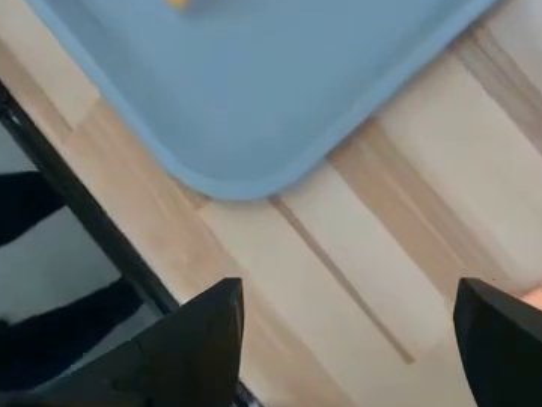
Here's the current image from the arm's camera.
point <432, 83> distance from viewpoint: 26.4 cm
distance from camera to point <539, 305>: 25.7 cm
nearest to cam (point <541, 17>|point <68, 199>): Point <541, 17>
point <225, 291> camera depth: 9.8 cm
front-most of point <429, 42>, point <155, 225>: Point <429, 42>
